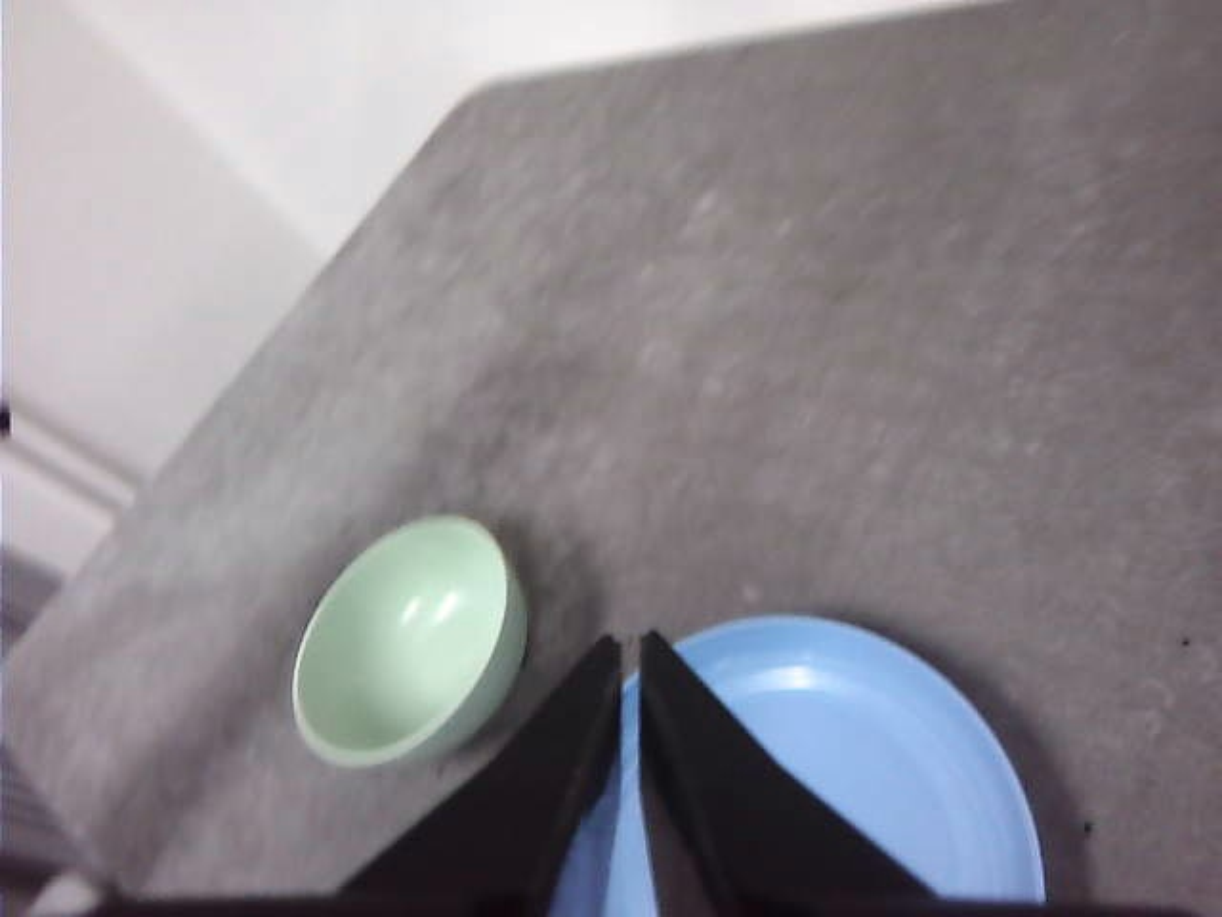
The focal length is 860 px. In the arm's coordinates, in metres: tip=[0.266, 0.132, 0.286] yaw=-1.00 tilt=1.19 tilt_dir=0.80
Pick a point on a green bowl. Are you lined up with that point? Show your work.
Green bowl: at (411, 640)
Where the gripper would land, going straight down: below the image
Gap right in the image ≈ -0.273 m
Gap up in the image ≈ 0.205 m
Image right, in the arm's axes = (cos(yaw), sin(yaw)) = (cos(-1.00), sin(-1.00)) = (0.540, -0.841)
Image up, in the arm's axes = (-sin(yaw), cos(yaw)) = (0.841, 0.540)
Move = gap right × image right + gap up × image up = -0.273 × (0.540, -0.841) + 0.205 × (0.841, 0.540) = (0.025, 0.340) m
Target = tip + move = (0.266, 0.132) + (0.025, 0.340) = (0.291, 0.472) m
Length of the move = √(0.025² + 0.340²) = 0.341 m
Lined up (within 0.02 m)? 0.341 ≥ 0.02, so no
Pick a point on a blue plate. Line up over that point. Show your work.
Blue plate: at (860, 767)
Where the gripper would land, going straight down: below the image
Gap right in the image ≈ -0.030 m
Gap up in the image ≈ 0.087 m
Image right, in the arm's axes = (cos(yaw), sin(yaw)) = (cos(-1.00), sin(-1.00)) = (0.540, -0.841)
Image up, in the arm's axes = (-sin(yaw), cos(yaw)) = (0.841, 0.540)
Move = gap right × image right + gap up × image up = -0.030 × (0.540, -0.841) + 0.087 × (0.841, 0.540) = (0.057, 0.072) m
Target = tip + move = (0.266, 0.132) + (0.057, 0.072) = (0.323, 0.204) m
Length of the move = √(0.057² + 0.072²) = 0.092 m
Already lined up (within 0.02 m)? 0.092 ≥ 0.02, so no
